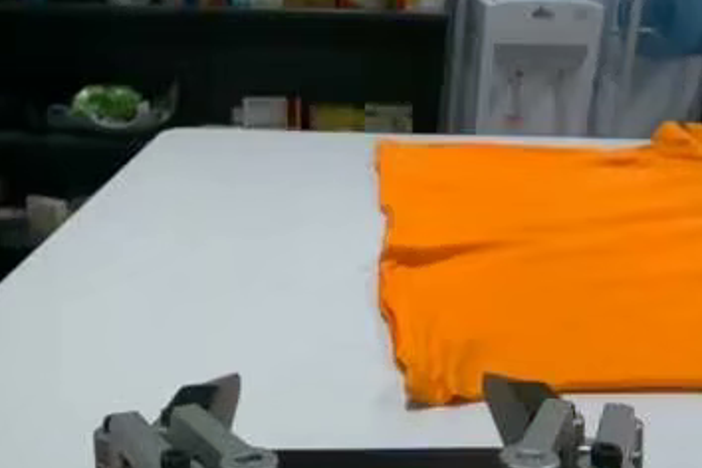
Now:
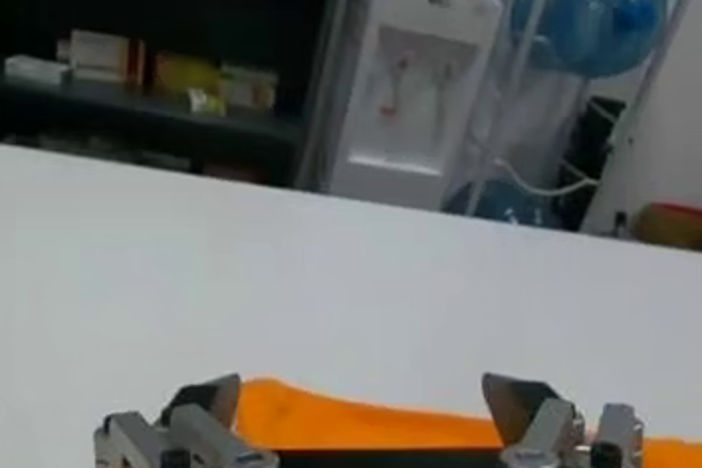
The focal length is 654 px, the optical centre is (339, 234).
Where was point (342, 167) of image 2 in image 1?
hidden
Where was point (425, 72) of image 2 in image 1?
[540, 78]
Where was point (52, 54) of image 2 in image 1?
[229, 119]
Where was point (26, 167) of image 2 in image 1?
[258, 139]
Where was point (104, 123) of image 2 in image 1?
hidden
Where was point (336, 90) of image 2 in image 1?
[464, 108]
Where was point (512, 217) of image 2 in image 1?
hidden
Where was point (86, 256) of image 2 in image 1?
[305, 170]
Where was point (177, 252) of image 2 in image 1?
[357, 165]
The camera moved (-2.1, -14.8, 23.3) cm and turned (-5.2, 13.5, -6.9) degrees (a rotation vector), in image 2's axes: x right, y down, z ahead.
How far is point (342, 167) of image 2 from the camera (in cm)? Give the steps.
Match in image 1: hidden, so can't triangulate
Depth by eye: about 157.4 cm
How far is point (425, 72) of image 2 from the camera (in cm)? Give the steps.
Match in image 1: (540, 78)
Lens distortion: small
Without the rotation = (540, 78) rotated by (5.2, -13.5, 6.9) degrees = (403, 38)
Parallax in y = 38 - 72 = -34 px
Pixels from centre = 38 - 234 = -196 px
Depth = (focal length * move down - pixels from centre * move ahead) / parallax = (654 * (-14.8) - (-196) * 23.3) / (-34) = (-9679.2 - (-4566.8)) / (-34) = -5112.4 / (-34) = 150.4 cm
